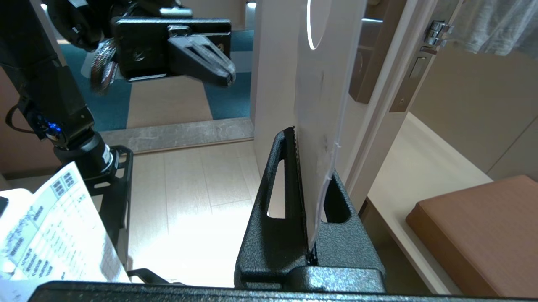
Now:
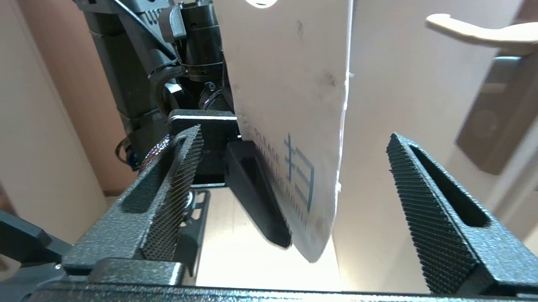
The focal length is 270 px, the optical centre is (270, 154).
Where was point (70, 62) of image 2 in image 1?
out of view
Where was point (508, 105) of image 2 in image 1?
[366, 46]
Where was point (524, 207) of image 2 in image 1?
[380, 125]
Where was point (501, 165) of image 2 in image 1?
[369, 96]
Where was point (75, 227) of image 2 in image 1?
out of view
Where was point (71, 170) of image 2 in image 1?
out of view
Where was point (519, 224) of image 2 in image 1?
[379, 139]
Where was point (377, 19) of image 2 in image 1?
out of view
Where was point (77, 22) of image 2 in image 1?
out of view
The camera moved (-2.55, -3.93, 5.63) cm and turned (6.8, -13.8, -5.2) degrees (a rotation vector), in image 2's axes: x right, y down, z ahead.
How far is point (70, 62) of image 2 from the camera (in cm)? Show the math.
Match in image 1: out of view, so can't triangulate
Depth by eye ~ 103.5 cm
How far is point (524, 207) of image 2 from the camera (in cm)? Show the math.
Match in image 1: (380, 125)
Lens distortion: small
Corrected for the turn = (380, 125) rotated by (-6.8, 13.8, 5.2) degrees = (466, 170)
Parallax in x = 466 - 524 = -58 px
Pixels from centre = 466 - 270 = 196 px
Depth = (focal length * move right - pixels from centre * move ahead) / parallax = (270 * (-2.55) - 196 * 5.63) / (-58) = (-688.5 - 1103.48) / (-58) = -1791.98 / (-58) = 30.9 cm
